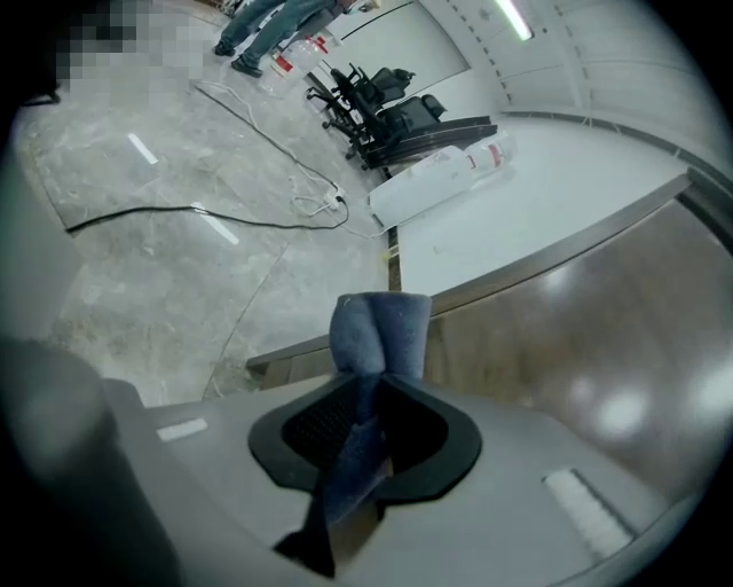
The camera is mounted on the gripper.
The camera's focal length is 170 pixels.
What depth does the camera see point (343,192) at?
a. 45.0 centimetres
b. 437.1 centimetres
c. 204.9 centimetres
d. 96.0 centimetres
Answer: d
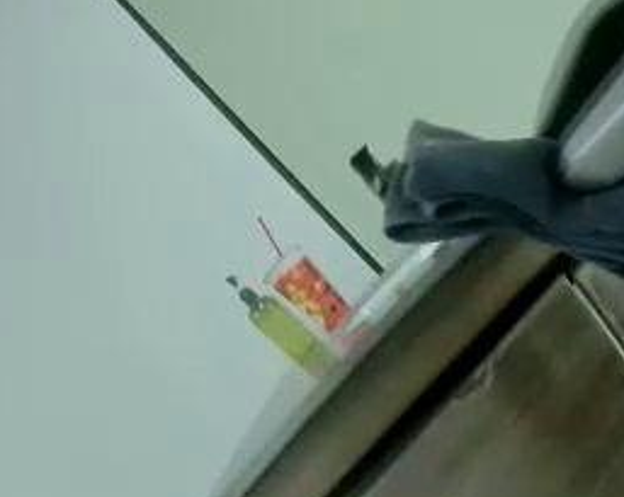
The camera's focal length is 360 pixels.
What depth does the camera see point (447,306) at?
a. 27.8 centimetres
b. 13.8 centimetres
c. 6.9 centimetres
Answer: a
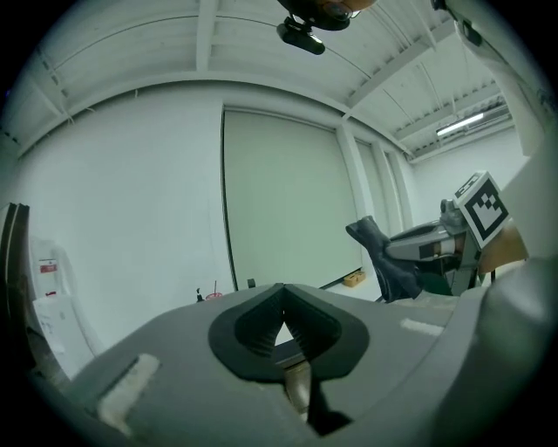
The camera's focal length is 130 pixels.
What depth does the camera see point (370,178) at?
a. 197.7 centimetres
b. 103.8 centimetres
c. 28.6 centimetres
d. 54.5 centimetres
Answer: a
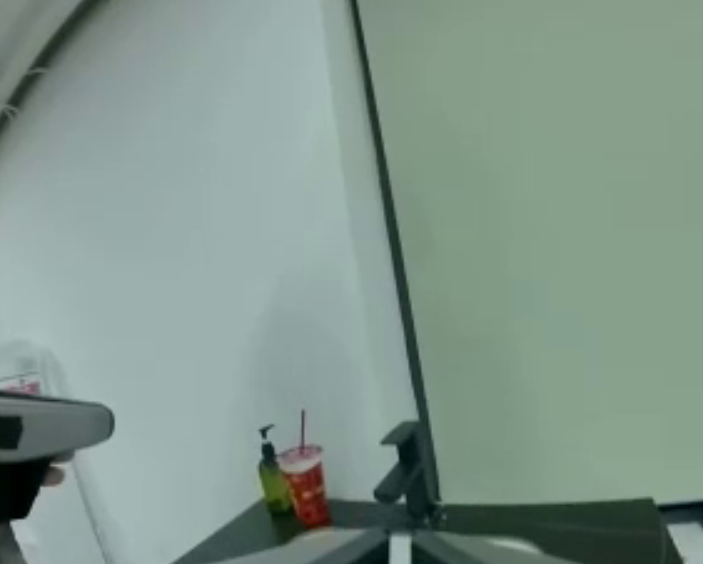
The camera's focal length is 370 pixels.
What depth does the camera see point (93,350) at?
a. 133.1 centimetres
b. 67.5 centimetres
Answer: a
